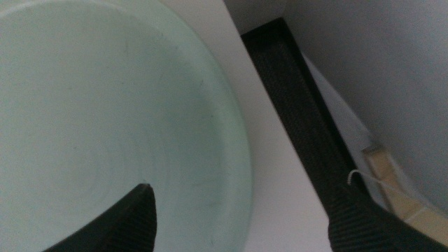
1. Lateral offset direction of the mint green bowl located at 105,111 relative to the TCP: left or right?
left
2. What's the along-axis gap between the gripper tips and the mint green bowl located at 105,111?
around 58 mm
